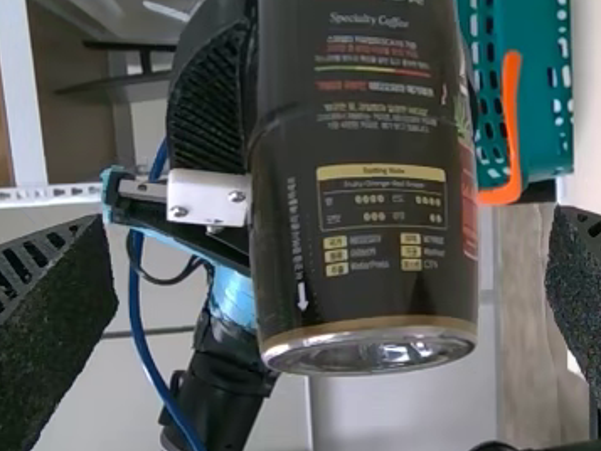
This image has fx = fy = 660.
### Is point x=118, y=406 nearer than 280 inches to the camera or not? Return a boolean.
true

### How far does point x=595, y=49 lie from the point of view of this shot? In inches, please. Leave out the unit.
20.9

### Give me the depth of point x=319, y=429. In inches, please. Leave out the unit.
116.2

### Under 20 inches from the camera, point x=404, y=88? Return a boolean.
true

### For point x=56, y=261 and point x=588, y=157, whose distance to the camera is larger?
point x=588, y=157

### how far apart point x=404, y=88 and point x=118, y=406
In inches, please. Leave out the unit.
115.5

